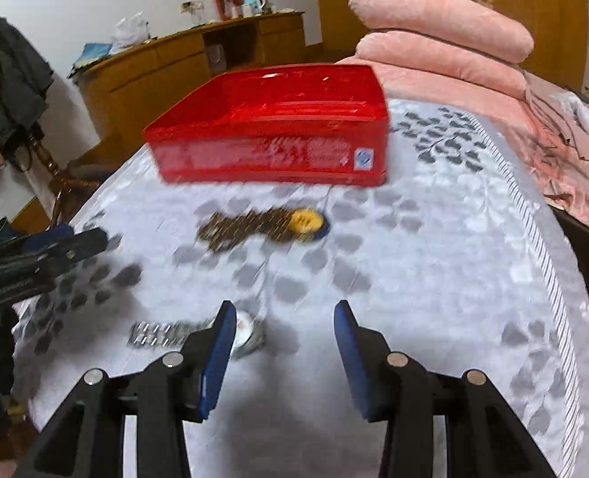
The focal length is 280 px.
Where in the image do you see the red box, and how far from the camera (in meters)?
(276, 145), 0.230 meters

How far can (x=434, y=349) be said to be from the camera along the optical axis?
0.138 metres

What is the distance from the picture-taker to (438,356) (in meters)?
0.134

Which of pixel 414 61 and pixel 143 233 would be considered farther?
pixel 414 61

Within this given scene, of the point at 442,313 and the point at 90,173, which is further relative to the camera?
the point at 90,173

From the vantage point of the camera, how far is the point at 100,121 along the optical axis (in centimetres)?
131.8

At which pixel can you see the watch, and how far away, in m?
(247, 331), 0.152 m

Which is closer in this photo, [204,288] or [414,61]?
[204,288]

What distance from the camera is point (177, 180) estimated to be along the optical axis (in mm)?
278

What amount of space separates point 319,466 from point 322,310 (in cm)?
9.4

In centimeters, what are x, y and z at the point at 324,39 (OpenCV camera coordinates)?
(45.7, -287.3, 319.4)

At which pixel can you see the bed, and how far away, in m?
(441,262), 0.180 m

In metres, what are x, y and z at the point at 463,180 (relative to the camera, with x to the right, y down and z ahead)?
(0.175, -0.060, 0.241)

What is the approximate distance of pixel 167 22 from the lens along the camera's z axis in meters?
1.473

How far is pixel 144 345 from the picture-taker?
0.154m

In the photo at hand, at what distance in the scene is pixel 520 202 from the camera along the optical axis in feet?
0.699

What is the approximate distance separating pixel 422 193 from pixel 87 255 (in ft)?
0.914

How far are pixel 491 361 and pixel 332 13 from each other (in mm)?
4199

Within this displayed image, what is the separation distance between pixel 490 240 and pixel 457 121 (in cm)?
25.3

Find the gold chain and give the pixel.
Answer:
(249, 228)

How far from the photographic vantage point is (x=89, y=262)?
8.35 inches
